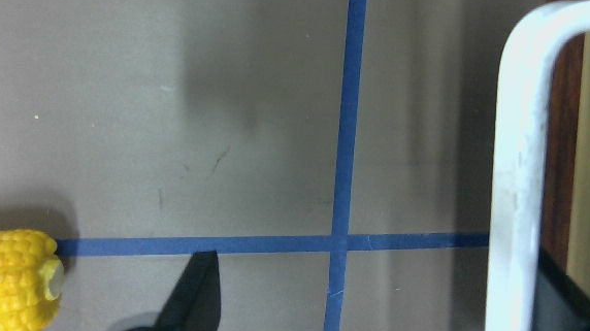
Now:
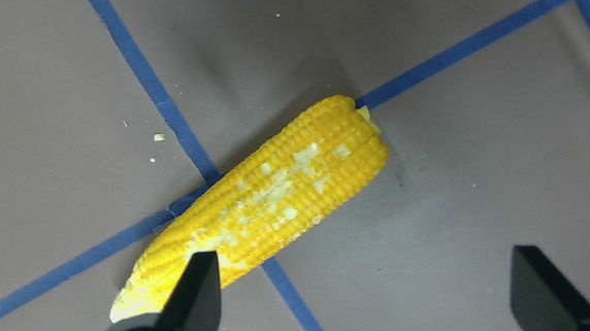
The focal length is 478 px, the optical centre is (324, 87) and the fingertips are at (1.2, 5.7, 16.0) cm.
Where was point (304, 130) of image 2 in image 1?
out of view
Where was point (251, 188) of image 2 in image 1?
out of view
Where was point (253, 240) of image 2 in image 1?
out of view
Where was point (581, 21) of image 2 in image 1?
[326, 274]
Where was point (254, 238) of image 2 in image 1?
out of view
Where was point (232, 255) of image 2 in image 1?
out of view
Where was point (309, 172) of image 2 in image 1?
out of view
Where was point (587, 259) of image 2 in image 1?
out of view
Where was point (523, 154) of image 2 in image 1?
out of view
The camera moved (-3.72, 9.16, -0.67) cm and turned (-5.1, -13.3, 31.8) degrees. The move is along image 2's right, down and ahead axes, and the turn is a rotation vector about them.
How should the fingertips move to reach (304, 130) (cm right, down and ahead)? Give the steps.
In image 1: out of view, so can't triangulate
Estimated depth ≈ 24.5 cm
Right of the camera = (x − centre x) × depth ÷ focal length = (304 − 324) × 24.5 ÷ 478 = -1.0 cm
Down from the camera = (y − centre y) × depth ÷ focal length = (130 − 87) × 24.5 ÷ 478 = 2.2 cm
Offset = (right, down, depth) − fingertips = (-1.0, 2.2, 24.5) − (1.2, 5.7, 16.0) = (-2.2, -3.5, 8.5) cm
Between the fingers? no
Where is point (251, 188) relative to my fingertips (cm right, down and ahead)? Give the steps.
In image 1: out of view, so can't triangulate
Estimated depth ≈ 24.3 cm
Right of the camera = (x − centre x) × depth ÷ focal length = (251 − 324) × 24.3 ÷ 478 = -3.7 cm
Down from the camera = (y − centre y) × depth ÷ focal length = (188 − 87) × 24.3 ÷ 478 = 5.1 cm
Offset = (right, down, depth) − fingertips = (-3.7, 5.1, 24.3) − (1.2, 5.7, 16.0) = (-4.9, -0.6, 8.3) cm
Between the fingers? no
